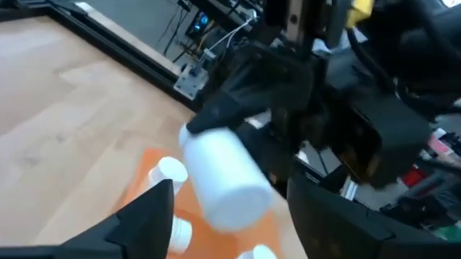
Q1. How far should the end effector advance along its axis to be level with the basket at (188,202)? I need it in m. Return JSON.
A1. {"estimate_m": 0.214}

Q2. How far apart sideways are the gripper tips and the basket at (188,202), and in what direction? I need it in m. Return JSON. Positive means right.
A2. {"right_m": -0.034}

